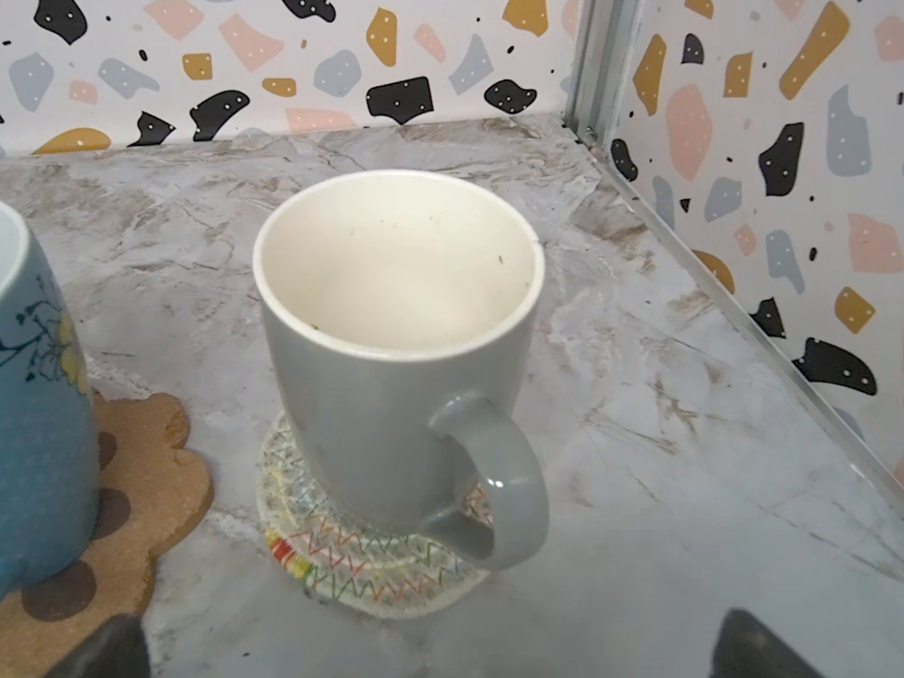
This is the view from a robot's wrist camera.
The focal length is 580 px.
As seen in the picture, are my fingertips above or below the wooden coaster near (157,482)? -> Below.
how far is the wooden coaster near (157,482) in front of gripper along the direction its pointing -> 11.0 cm.
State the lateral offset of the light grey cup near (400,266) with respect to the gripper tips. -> Left 0.8 cm.
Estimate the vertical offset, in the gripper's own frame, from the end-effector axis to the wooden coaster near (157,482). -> Down 6.7 cm.
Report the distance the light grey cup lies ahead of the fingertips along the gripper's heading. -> 12.9 cm.
